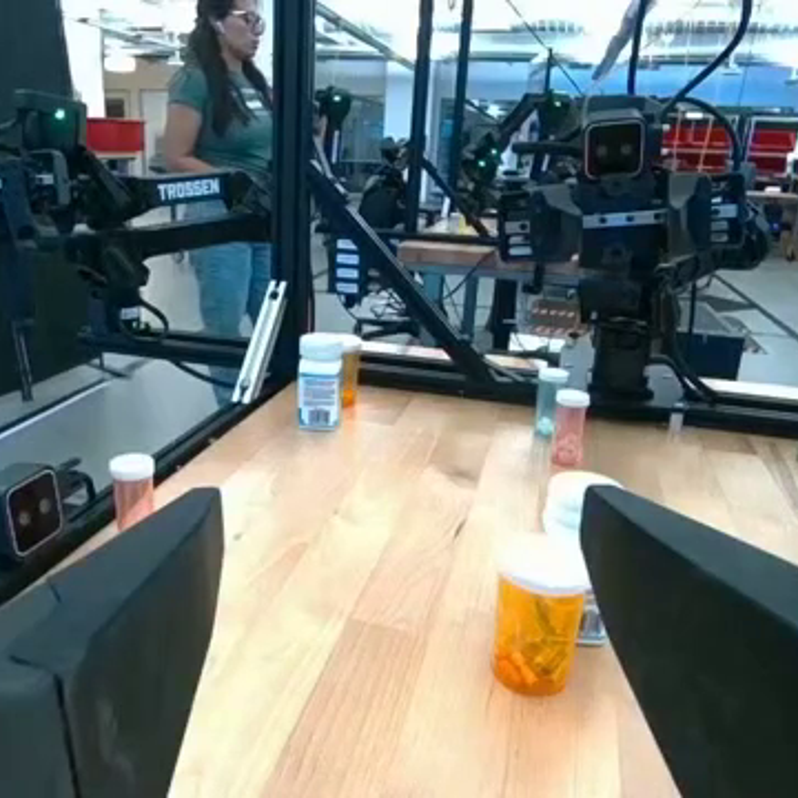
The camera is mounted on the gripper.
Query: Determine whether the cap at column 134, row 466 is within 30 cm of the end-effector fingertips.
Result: no
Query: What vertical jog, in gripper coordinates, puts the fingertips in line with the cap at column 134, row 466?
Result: down 13.9 cm
